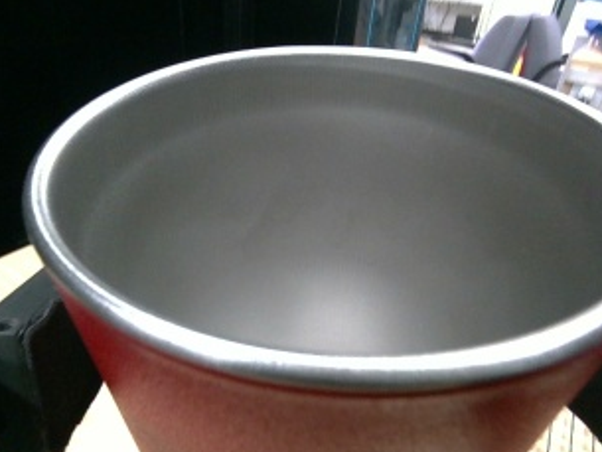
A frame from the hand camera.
real distance the spot at <200, 40> to the spot at <589, 81> (meters): 1.18
closer: the spot at <261, 42> or the spot at <68, 62>: spot at <68, 62>
straight-line distance the spot at <498, 68> to the spot at <12, 32> (meters): 2.96
the spot at <200, 40> farther than the spot at <12, 32> by (meters): 0.47
the spot at <498, 68> distance from viewpoint (meters): 3.01
depth of the spot at <589, 81> (meters): 1.27
sensor-to-spot at <178, 14> distance (meters): 1.27
